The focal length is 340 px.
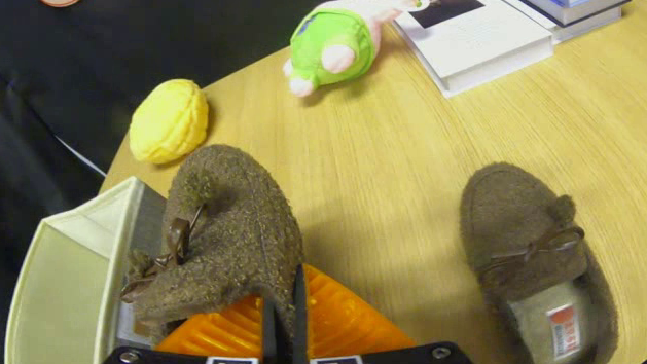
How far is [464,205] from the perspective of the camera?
25.6 cm

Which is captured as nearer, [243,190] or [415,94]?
[243,190]

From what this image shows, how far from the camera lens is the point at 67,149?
805mm

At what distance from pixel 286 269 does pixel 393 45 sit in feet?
1.475

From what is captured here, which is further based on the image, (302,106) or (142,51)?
(142,51)

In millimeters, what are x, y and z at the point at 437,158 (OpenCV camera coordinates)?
(116, -24, 330)

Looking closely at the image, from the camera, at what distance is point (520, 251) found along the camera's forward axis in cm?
18.6

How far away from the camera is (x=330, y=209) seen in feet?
1.159

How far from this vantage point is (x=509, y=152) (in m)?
0.294

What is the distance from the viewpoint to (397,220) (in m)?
0.312

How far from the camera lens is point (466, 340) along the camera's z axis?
0.223 metres

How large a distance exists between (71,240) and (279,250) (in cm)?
31.4

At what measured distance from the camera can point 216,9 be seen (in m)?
0.591

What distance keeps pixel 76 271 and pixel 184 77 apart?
0.601m

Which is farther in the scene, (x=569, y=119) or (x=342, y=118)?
(x=342, y=118)

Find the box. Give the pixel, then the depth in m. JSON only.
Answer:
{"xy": [71, 289], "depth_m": 0.277}

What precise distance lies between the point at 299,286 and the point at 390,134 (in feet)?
0.938

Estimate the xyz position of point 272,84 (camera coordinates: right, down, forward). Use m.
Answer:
(-0.088, -0.192, 0.555)
